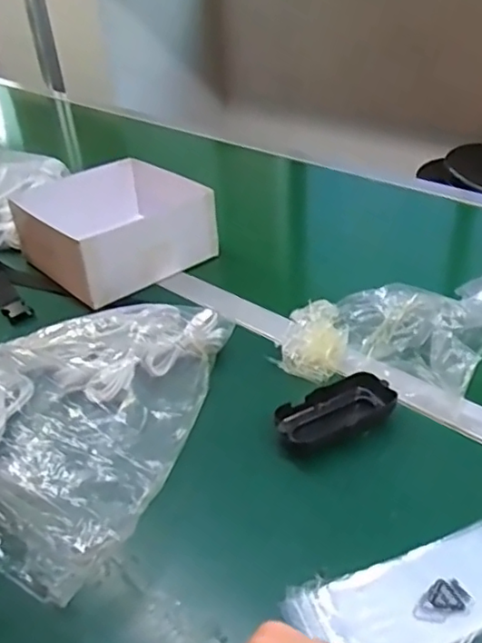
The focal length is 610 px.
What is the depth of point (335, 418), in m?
0.55
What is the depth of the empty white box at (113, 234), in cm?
82.9
